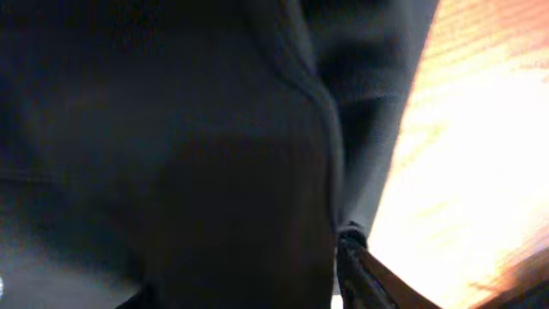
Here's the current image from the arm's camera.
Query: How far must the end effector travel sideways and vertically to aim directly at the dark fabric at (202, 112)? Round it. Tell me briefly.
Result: Move the gripper 0.03m left and 0.03m up.
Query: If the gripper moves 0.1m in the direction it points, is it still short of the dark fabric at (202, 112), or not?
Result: no
